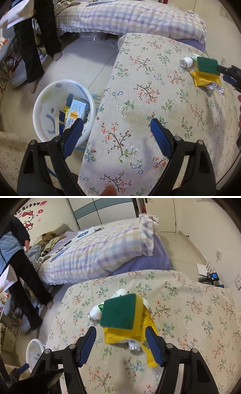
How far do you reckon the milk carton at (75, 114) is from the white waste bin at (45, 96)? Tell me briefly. Roughly 109 millimeters in a straight line.
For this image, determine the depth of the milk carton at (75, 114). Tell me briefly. 249 millimeters or so.
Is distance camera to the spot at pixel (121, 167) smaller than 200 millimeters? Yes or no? Yes
